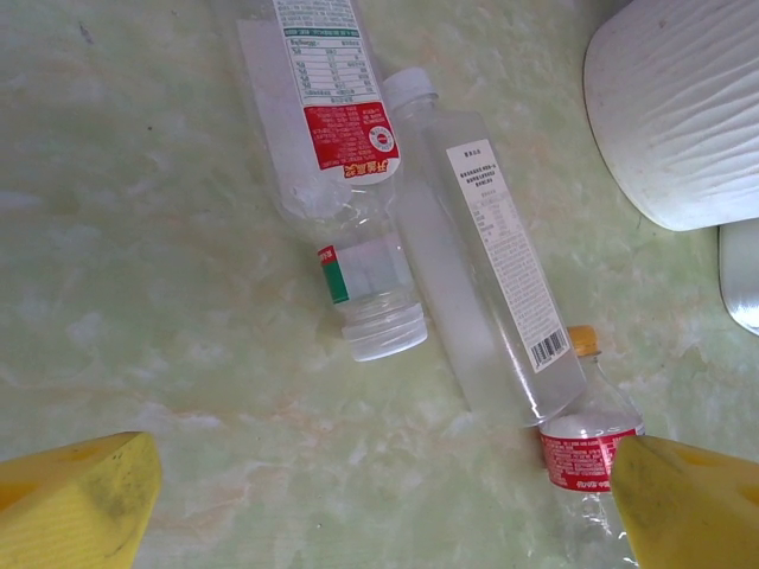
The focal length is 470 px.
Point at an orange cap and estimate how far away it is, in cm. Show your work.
Position in the image: (584, 337)
Opposite edges: (581, 326), (586, 355)
Apparent size = sqrt((586 - 581)^2 + (355 - 326)^2) = 29 px
True size ≈ 1.8 cm
Depth = focal length * true size / apparent size = 470 * 1.8 / 29 = 29.2 cm
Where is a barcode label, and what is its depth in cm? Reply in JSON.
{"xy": [549, 349], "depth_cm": 24.9}
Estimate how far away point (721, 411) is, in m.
0.437
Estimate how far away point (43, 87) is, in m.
0.202
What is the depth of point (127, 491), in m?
0.082
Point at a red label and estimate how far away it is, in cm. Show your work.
Position in the image: (578, 462)
Opposite edges: (589, 439), (592, 491)
Apparent size = sqrt((592 - 589)^2 + (491 - 439)^2) = 52 px
True size ≈ 3.0 cm
Depth = focal length * true size / apparent size = 470 * 3.0 / 52 = 27.1 cm
